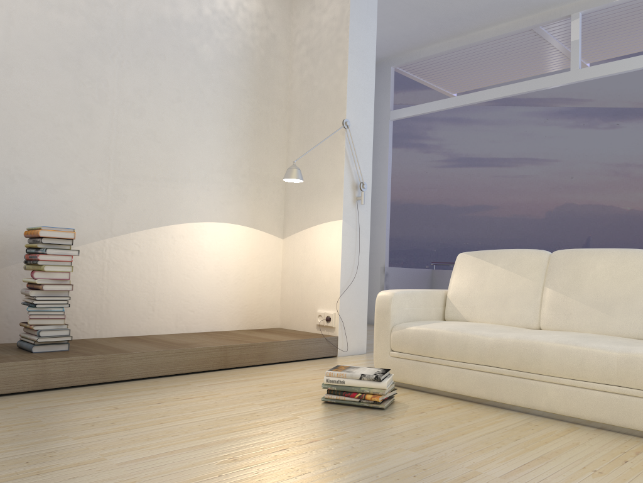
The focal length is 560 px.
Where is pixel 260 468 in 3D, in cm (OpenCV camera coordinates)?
(-20, 75, 185)

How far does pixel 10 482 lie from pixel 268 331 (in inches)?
117

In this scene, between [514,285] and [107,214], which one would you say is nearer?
[514,285]

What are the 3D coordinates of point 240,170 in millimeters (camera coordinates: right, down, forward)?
(-670, -592, 4625)

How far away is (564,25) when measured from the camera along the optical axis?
20.3ft

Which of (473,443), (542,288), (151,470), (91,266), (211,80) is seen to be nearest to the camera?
(151,470)

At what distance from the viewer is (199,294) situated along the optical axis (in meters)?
4.33

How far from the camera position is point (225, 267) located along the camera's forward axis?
450 centimetres

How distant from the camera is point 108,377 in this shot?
307cm

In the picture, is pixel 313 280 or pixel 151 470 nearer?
pixel 151 470

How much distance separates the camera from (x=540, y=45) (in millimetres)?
6725

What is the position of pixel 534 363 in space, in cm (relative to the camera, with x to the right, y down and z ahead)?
(104, 59, 271)

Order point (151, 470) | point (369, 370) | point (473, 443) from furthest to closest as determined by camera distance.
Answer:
point (369, 370) > point (473, 443) > point (151, 470)

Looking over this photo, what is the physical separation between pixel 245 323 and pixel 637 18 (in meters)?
5.21

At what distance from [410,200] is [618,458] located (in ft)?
29.0

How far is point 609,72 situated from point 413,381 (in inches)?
163

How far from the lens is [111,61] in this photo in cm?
384

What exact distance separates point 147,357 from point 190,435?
1171 mm

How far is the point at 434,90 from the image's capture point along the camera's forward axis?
37.0ft

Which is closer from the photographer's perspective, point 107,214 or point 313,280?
point 107,214

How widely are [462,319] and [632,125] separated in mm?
8923

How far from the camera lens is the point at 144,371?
127 inches

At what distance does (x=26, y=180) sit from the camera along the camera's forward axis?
345cm
